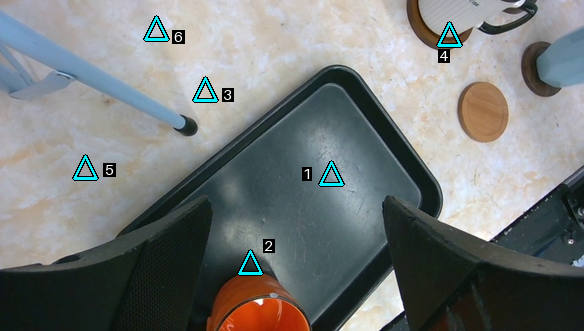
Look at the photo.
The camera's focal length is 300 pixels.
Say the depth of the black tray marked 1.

14.6 in

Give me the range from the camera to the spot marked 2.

13.2 in

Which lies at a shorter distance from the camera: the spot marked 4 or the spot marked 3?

The spot marked 3

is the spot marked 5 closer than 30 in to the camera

Yes

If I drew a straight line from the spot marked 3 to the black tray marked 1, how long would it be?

7.0 in

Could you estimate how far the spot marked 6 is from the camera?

12.6 in

